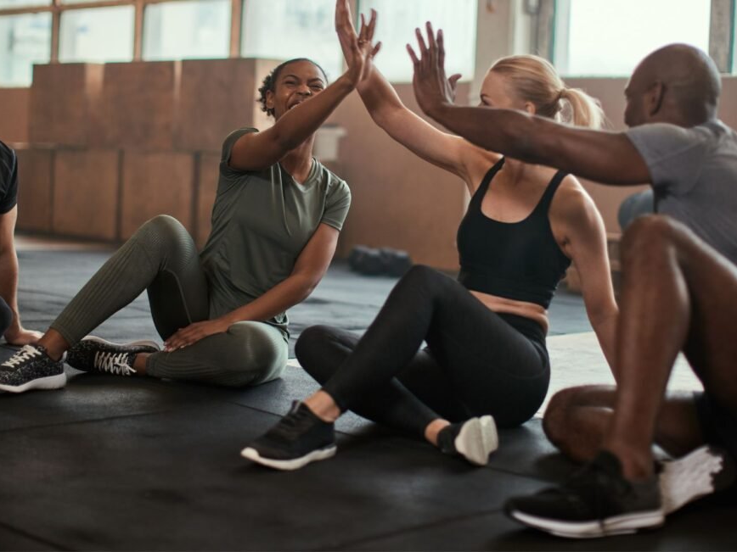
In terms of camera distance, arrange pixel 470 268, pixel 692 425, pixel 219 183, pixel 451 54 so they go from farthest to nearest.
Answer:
pixel 451 54 → pixel 219 183 → pixel 470 268 → pixel 692 425

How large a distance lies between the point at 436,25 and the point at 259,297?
5.85 m

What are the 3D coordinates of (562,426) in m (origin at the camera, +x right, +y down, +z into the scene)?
(0.44, 0.34, 2.43)

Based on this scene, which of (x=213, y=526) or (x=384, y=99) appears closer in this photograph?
(x=213, y=526)

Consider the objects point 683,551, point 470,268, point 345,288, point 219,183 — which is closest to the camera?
point 683,551

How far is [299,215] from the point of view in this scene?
3227 mm

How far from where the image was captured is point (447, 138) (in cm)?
284

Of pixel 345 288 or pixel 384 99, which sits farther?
pixel 345 288

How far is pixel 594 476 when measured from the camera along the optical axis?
6.17 feet

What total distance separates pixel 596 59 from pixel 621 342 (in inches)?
242

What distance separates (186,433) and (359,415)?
43 cm

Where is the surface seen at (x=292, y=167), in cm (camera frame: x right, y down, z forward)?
(-23, -33, 327)

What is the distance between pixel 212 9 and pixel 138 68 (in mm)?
860

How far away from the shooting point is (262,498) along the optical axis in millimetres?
2079

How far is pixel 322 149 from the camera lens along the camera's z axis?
8.92m

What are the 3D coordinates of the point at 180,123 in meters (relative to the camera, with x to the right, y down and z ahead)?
(-1.64, -1.33, 9.43)

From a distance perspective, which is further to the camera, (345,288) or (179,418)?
(345,288)

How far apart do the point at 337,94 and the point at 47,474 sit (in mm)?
1174

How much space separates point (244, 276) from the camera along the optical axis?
3246mm

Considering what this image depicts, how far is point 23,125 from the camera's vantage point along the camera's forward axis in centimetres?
1149

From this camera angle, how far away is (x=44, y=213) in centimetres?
1066

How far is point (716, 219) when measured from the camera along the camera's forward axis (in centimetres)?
208

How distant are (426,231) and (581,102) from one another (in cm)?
605
